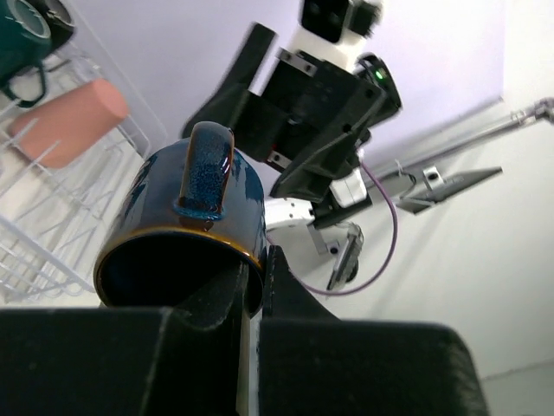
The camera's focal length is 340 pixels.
What's the distance to the spot at column 206, row 39 from the camera position in millimetres? A rough figure will do.
678 mm
From this vantage point, how far off is the spot at column 524, row 202 in millimetres? A rough figure will do.
1182 mm
How much further away from here is the spot at column 431, row 107 than the spot at column 31, row 103 in millimetres? A rough figure will do.
422 mm
